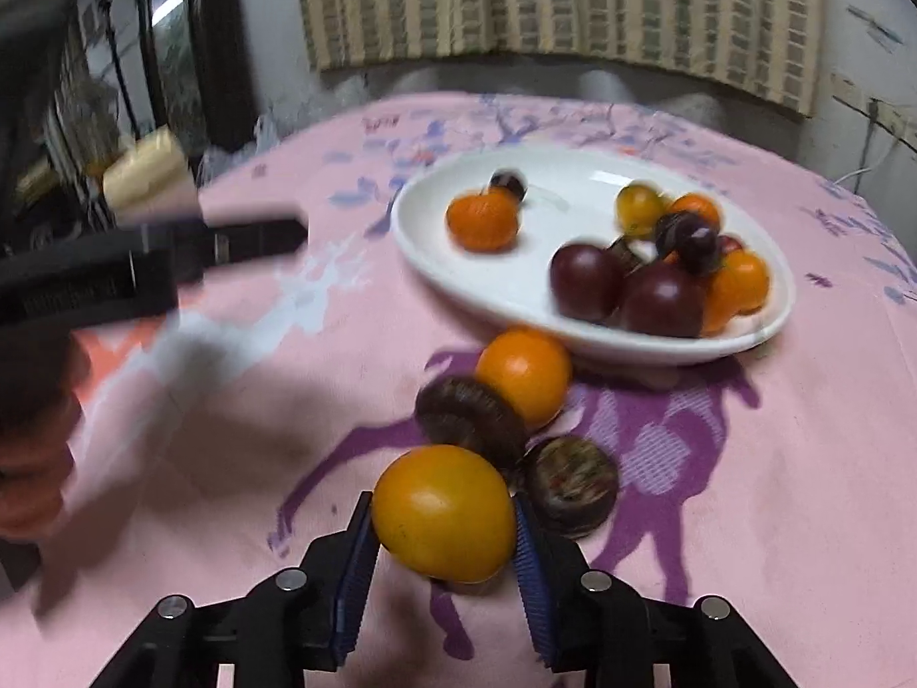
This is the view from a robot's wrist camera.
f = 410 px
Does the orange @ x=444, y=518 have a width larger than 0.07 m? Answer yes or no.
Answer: No.
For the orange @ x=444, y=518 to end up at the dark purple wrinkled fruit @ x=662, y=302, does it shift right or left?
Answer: Right.
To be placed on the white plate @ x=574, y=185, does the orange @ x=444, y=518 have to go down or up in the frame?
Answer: Up.
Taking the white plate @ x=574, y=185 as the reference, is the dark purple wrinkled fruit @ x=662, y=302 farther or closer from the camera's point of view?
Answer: Closer.
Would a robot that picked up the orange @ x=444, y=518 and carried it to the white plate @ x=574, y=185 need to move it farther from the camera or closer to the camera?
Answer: Farther.
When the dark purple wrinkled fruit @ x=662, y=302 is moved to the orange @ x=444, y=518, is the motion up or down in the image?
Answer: Down.
